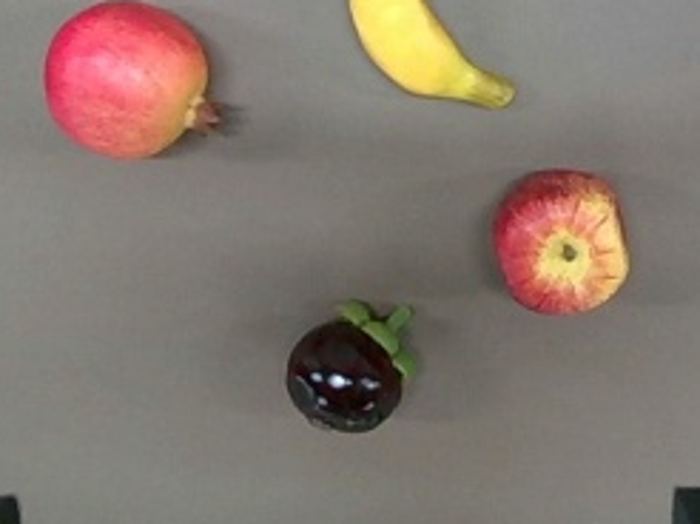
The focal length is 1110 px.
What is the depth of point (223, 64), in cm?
57.8
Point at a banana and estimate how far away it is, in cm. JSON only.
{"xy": [405, 38], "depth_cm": 54.2}
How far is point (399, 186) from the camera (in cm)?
58.9
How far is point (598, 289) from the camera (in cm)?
53.4
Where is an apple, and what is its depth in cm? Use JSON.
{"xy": [559, 232], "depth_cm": 53.0}
